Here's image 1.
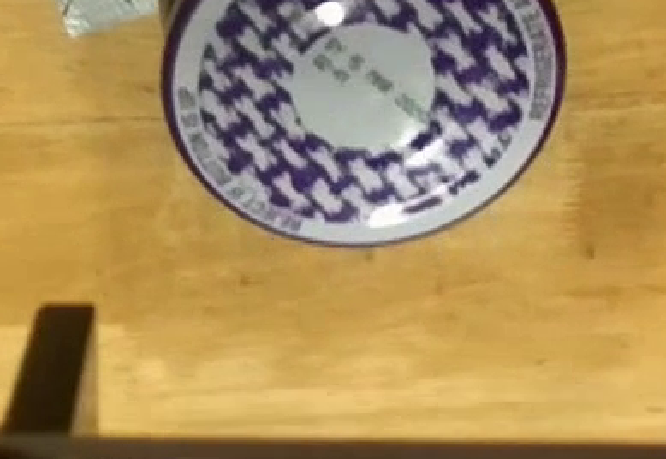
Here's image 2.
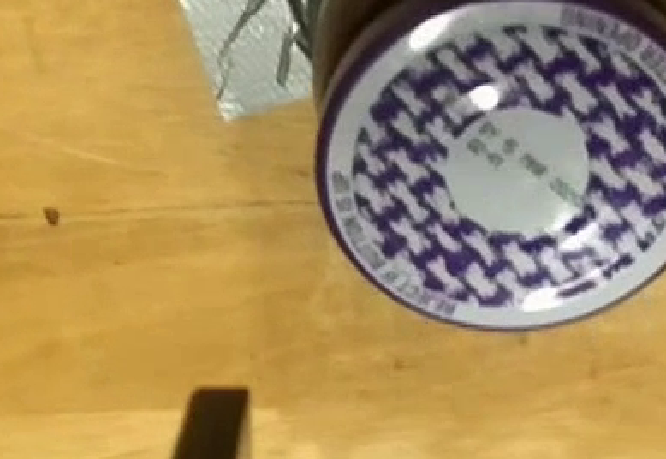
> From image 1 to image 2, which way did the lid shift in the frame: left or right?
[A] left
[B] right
[B]
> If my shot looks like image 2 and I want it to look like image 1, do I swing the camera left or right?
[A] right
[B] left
[A]
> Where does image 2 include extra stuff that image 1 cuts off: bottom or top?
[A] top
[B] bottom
[A]
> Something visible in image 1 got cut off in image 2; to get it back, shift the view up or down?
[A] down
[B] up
[A]
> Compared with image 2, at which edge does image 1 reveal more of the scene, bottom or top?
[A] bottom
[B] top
[A]
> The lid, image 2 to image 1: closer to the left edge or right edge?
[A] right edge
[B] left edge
[B]
